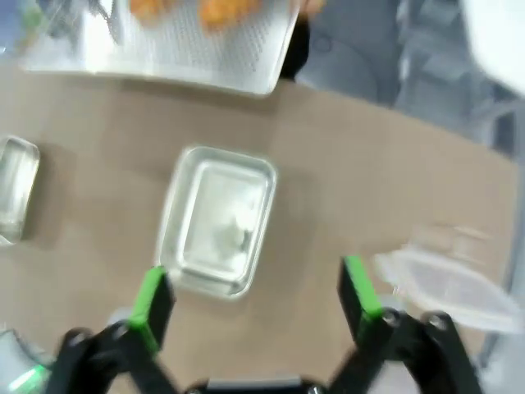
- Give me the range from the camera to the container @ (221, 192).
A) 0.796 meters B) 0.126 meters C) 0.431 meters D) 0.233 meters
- C) 0.431 meters
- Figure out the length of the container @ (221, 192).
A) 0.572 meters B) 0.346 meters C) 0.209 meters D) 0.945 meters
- C) 0.209 meters
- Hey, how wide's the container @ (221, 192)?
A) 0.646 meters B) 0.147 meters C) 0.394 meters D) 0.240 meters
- B) 0.147 meters
